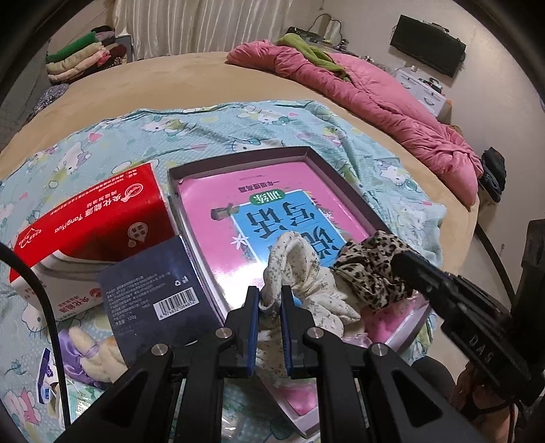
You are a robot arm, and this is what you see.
### Which one is closer up, the spot at pixel 166,233 or the spot at pixel 402,205?
A: the spot at pixel 402,205 B: the spot at pixel 166,233
B

### Checking: how far is the spot at pixel 169,343 from my camera right now?
A: 6cm B: 10cm
B

### In this image, is the spot at pixel 111,268 over 8.2cm away from the camera?
A: No B: Yes
B

### So how far away from us is the spot at pixel 106,286 in this picture?
A: 11cm B: 5cm
A

### For this image, determine the depth of the spot at pixel 111,268.
A: 5cm B: 3cm C: 11cm
C

### What is the depth value of the spot at pixel 125,221?
A: 12cm B: 6cm
A

### Checking: how far is the spot at pixel 166,233 from the spot at pixel 106,286?
A: 34cm B: 20cm C: 11cm D: 6cm
D

